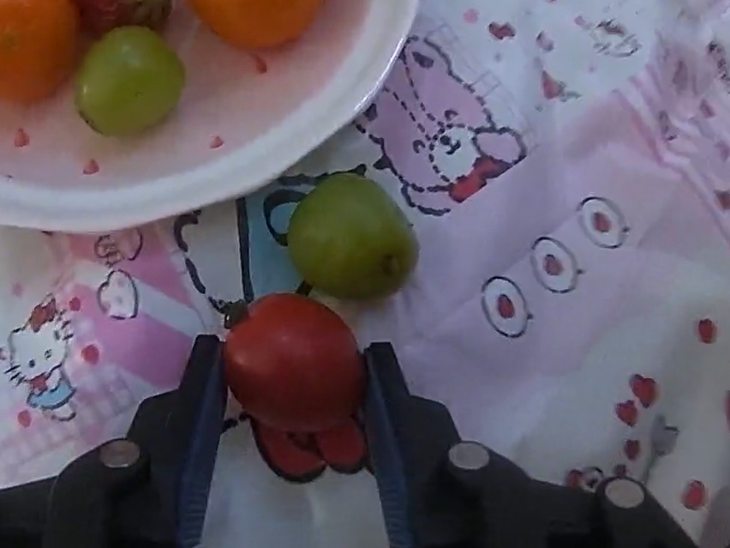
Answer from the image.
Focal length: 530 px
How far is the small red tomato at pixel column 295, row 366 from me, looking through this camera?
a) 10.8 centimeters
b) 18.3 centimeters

a

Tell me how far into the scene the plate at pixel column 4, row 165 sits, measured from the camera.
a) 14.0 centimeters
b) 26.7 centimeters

a

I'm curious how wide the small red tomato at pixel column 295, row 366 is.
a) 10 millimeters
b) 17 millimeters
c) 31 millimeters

c

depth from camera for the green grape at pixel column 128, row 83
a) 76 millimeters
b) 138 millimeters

b

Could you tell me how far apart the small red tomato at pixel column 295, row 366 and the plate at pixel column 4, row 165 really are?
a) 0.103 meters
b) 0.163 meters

a

